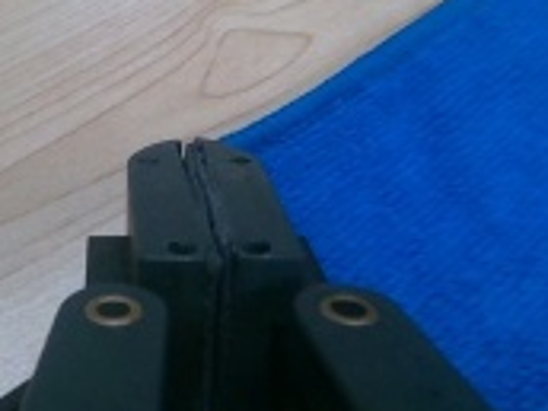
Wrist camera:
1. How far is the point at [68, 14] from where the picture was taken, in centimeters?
About 15.2cm.
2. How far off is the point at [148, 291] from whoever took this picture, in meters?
Roughly 0.077m from the viewpoint.
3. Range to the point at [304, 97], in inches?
The camera is 6.0in from the point at [304, 97].
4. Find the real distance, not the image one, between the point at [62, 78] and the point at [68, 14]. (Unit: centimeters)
1.8cm or so.
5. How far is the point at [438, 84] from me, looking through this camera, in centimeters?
I'd say 16.3cm.
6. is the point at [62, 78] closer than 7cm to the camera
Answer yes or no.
no
